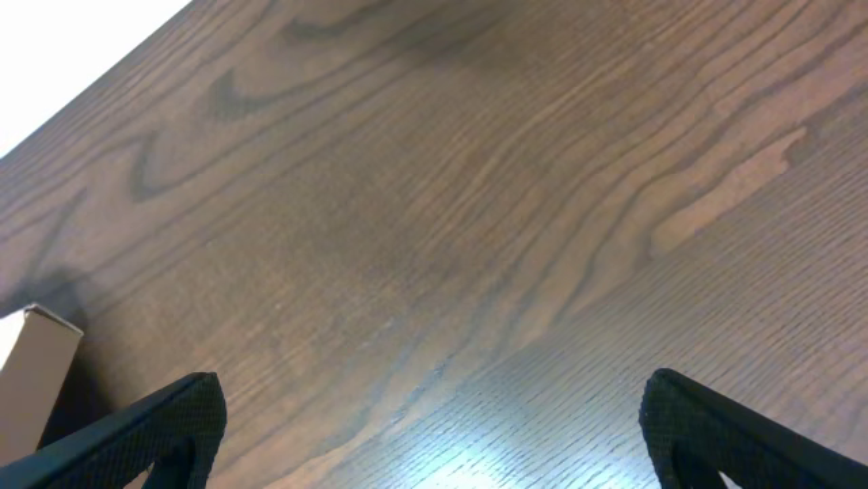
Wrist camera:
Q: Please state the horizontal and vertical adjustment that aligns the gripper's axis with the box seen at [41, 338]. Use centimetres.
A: 27.3 centimetres left and 11.6 centimetres down.
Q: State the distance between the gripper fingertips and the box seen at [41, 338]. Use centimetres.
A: About 34.5 centimetres.
